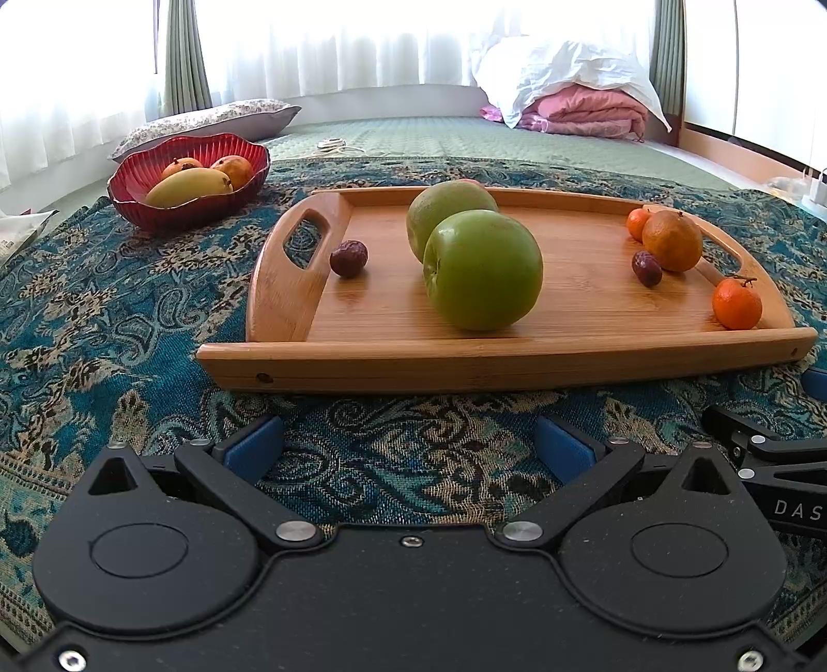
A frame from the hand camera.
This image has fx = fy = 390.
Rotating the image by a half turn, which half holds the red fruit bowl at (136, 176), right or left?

right

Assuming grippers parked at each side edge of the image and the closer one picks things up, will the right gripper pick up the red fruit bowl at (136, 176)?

no

